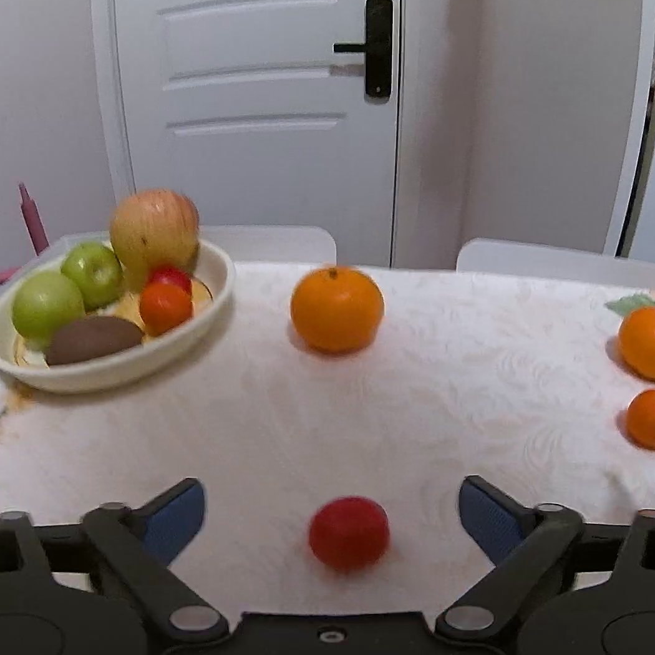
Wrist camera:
<question>To widen the gap between the red fruit at column 349, row 533 and the brown kiwi by moving only the brown kiwi, should it be shoved right or left in the image?
(A) left (B) right</question>
<answer>(A) left</answer>
<question>To swap the places of the big orange at column 336, row 309 and the brown kiwi, which way in the image must the brown kiwi move, right or left?
(A) left (B) right</question>
<answer>(B) right</answer>
<question>Going by the picture, should the cloth at column 433, row 396 be shifted left or right to make it more off-centre?
(A) right (B) left</question>
<answer>(A) right</answer>
